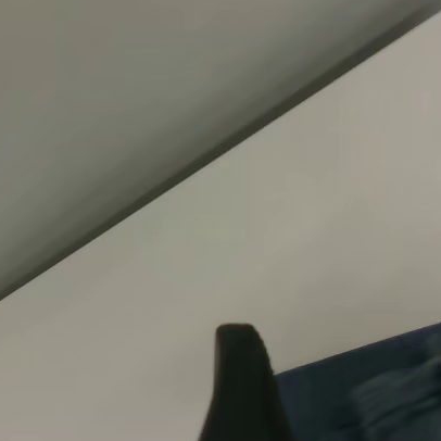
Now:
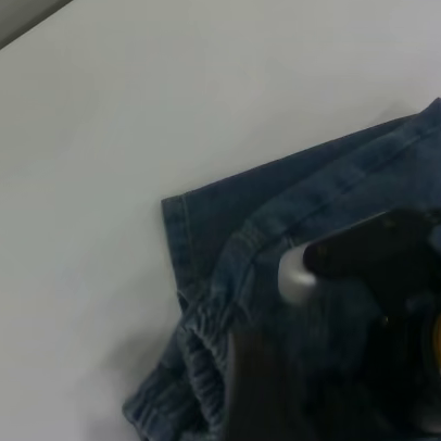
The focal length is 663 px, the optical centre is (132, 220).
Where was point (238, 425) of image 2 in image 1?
on the gripper
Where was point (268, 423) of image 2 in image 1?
on the gripper
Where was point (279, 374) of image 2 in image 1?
on the gripper
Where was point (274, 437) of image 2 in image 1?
on the gripper
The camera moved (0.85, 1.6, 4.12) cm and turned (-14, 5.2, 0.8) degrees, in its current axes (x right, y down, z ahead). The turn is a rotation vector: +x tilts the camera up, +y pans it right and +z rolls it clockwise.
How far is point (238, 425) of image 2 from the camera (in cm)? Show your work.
In image 1: it moves with the camera, so can't triangulate
Depth ≈ 9.1 cm
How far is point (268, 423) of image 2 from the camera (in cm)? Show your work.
In image 1: it moves with the camera, so can't triangulate
Depth ≈ 9.1 cm
